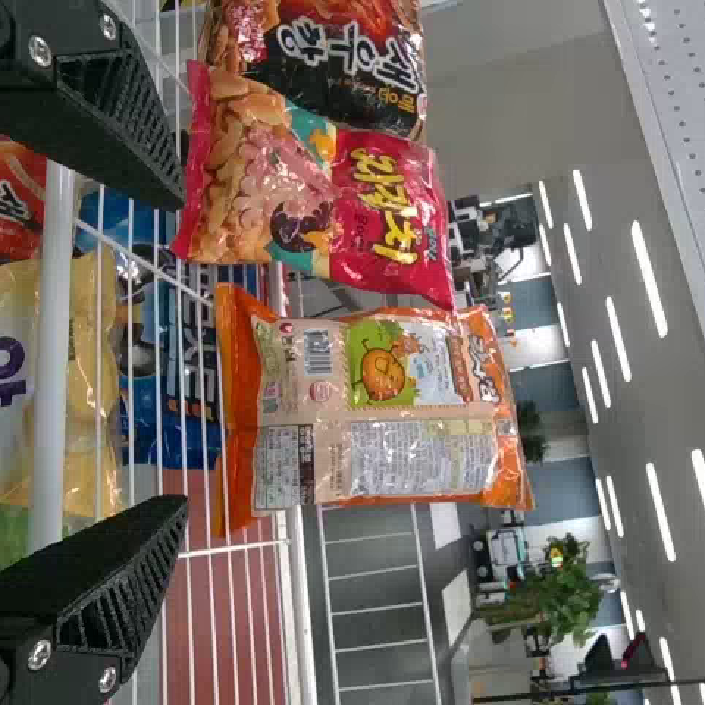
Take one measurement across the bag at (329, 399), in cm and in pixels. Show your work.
Physical size: about 21.7 cm
Endpoints: (225, 407), (509, 387)
Size in the image = sqrt((509 - 225)^2 + (407 - 387)^2) = 285 px
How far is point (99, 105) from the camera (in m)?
0.11
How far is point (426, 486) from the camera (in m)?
0.41
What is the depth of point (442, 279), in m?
0.48
